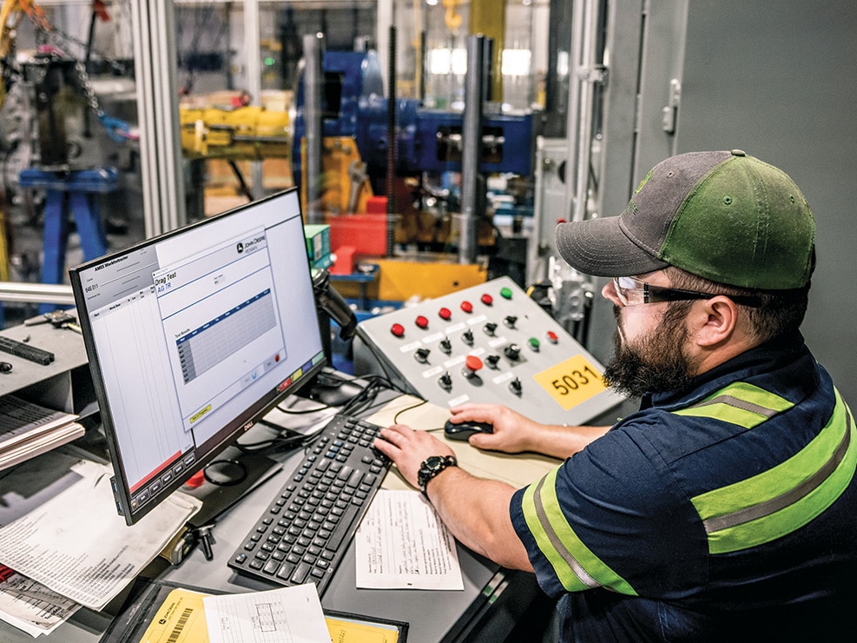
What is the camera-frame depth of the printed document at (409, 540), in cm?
109.6
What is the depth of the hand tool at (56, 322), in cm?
133.2
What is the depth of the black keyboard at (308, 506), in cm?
115.6
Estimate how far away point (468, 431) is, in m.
1.449
